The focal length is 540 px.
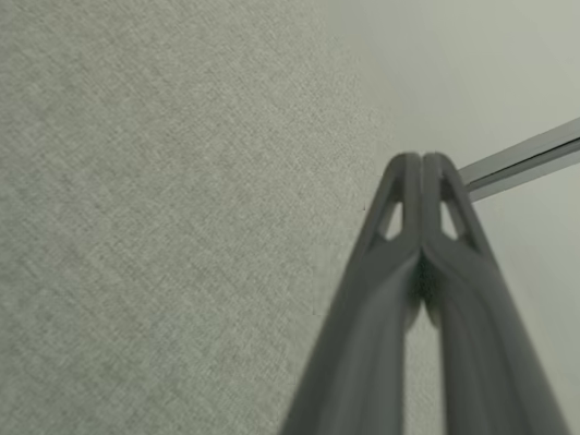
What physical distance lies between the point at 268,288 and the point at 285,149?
0.254ft

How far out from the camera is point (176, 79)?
249mm

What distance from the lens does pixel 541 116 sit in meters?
0.677

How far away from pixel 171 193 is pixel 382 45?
1.816 ft

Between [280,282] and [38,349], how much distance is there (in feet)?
0.326

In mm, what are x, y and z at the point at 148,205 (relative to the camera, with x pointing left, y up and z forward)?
(50, 5, 218)

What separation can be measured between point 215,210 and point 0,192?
0.077m

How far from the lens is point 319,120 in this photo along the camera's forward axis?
32.7 centimetres

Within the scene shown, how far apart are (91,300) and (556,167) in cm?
68.9

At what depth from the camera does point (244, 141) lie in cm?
26.7

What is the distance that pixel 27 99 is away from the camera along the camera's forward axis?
197mm

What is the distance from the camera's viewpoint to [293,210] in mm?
276

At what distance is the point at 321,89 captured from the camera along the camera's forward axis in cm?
34.5

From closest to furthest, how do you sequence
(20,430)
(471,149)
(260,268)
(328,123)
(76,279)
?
(20,430), (76,279), (260,268), (328,123), (471,149)

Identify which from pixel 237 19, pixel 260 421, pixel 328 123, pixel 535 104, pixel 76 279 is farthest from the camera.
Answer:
pixel 535 104

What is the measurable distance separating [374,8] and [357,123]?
39.0 cm

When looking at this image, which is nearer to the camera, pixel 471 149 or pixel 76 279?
pixel 76 279

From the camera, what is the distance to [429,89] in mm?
720

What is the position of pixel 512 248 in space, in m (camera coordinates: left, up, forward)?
(-0.351, -0.055, 0.825)

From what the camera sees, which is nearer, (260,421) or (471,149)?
(260,421)

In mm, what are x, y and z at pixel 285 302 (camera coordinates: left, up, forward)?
(1, -37, 251)

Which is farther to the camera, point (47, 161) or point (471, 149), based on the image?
point (471, 149)

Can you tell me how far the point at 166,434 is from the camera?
0.645 ft
